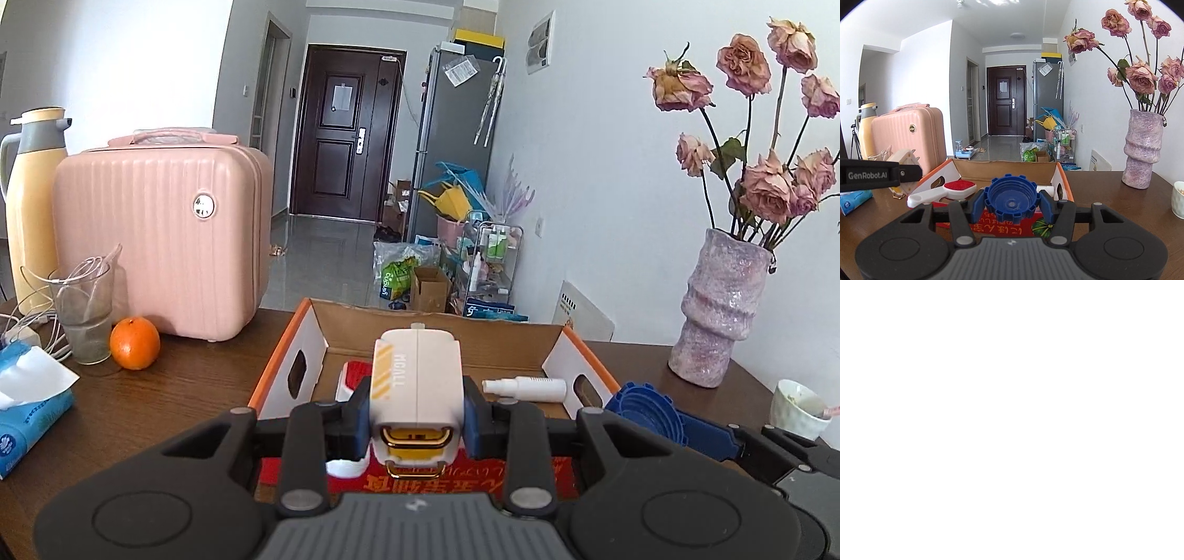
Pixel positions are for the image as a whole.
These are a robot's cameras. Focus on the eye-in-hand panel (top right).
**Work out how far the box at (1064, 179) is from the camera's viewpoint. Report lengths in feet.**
~1.1 feet

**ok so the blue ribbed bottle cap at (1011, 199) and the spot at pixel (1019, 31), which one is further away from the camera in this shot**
the spot at pixel (1019, 31)

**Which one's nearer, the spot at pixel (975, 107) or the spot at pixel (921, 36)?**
the spot at pixel (921, 36)

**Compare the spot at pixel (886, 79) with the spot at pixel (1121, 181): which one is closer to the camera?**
the spot at pixel (1121, 181)

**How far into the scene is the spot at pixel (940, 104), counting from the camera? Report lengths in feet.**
~8.3 feet

